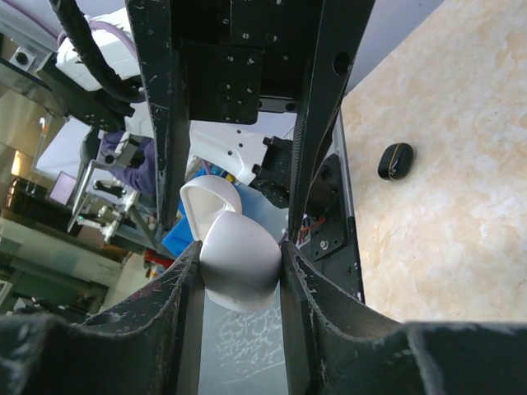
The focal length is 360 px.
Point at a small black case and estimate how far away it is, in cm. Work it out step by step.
Pixel: (398, 154)
Edges: (390, 179), (402, 142)
Size in pixels = sqrt((402 - 390)**2 + (179 - 142)**2) = 39 px
Real size ~ 5.2 cm
Depth = focal length * real size / size in pixels = 360 * 5.2 / 39 = 48.0 cm
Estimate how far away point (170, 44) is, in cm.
14.7
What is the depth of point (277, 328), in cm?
55.6
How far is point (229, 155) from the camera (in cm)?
49.7
